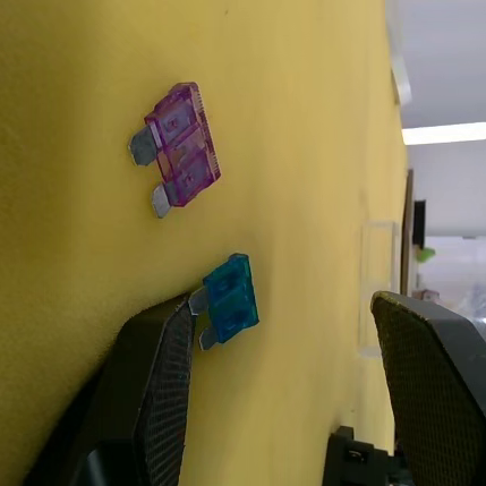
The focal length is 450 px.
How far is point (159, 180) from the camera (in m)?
0.09
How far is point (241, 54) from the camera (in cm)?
11.6
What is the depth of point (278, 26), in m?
0.14
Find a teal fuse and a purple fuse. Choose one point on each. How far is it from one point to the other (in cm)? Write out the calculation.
Teal fuse: pixel (226, 295), depth ≈ 10.2 cm
Purple fuse: pixel (176, 138), depth ≈ 8.2 cm
Offset in the image plane ≈ 3.1 cm
Depth offset = 10.2 − 8.2 = 2.0 cm
Straight-line distance = √(offset in the image plane² + depth offset²) = √(3.1² + 2.0²) = 3.7 cm
